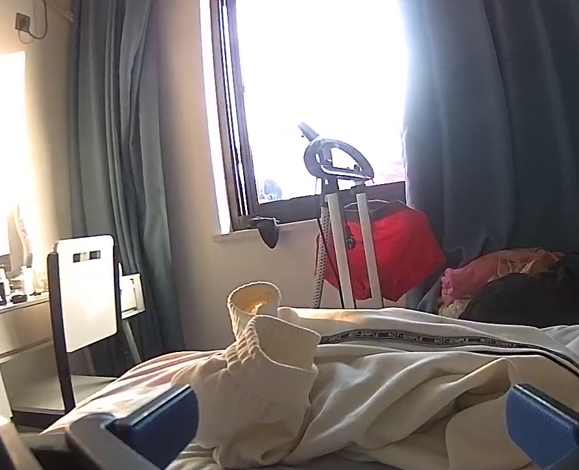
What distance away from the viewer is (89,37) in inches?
82.38

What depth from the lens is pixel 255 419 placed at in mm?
445

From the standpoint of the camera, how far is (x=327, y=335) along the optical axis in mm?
544

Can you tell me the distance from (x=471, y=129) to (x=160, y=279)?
1390 mm

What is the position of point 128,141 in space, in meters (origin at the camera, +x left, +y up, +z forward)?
(0.725, 0.426, 2.053)

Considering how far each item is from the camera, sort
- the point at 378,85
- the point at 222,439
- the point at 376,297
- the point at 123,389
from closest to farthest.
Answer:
the point at 222,439 → the point at 123,389 → the point at 376,297 → the point at 378,85

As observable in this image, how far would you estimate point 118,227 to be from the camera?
2044mm

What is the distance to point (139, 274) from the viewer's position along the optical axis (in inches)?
77.91

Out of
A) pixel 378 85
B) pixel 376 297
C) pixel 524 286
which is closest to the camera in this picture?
pixel 524 286

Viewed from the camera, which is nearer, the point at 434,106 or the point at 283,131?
the point at 434,106

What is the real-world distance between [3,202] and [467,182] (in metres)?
1.803

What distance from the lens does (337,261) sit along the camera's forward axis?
1.276m

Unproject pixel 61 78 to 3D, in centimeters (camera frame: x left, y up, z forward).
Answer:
(115.7, 79.6, 213.6)

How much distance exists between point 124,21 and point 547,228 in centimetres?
203.5

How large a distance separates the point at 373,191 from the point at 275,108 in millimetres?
634

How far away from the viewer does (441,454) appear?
1.214 ft

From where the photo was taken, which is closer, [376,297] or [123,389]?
[123,389]

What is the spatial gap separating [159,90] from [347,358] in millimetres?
1918

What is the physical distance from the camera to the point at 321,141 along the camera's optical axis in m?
1.324

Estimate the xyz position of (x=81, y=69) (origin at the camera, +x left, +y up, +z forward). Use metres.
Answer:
(1.039, 0.825, 2.123)

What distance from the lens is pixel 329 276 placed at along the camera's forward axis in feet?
4.754

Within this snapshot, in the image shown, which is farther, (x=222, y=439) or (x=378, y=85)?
(x=378, y=85)

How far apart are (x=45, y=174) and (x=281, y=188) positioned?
109.7 centimetres
